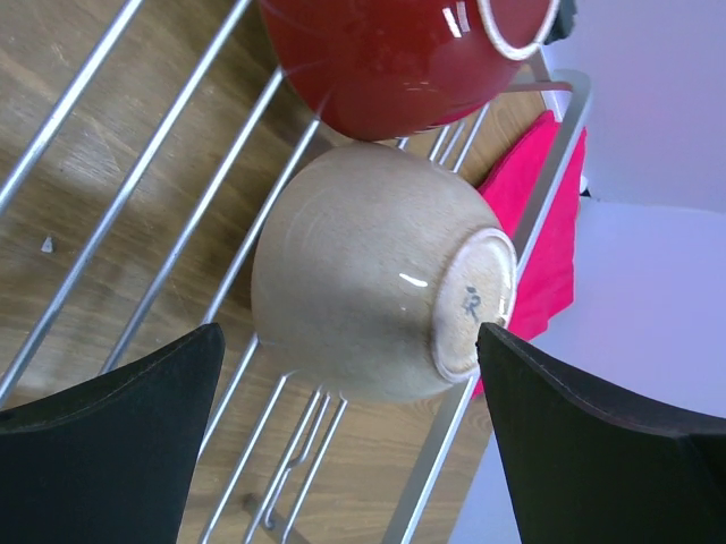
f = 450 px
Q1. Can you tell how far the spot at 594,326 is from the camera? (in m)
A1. Depth: 0.54 m.

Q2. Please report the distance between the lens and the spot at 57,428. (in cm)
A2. 7 cm or so.

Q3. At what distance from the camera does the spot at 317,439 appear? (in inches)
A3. Somewhere near 11 in.

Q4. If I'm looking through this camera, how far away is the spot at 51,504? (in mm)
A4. Around 69 mm.

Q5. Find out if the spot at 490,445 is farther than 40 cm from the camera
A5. yes

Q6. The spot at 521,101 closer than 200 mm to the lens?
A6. no

